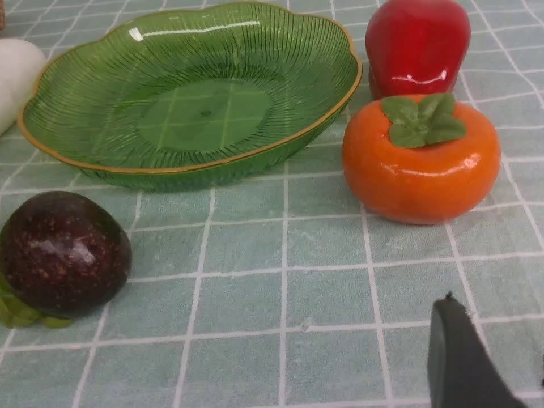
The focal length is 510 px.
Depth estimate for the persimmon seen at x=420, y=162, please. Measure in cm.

26.6

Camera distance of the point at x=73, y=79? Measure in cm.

43.3

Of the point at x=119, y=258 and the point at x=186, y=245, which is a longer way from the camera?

point at x=186, y=245

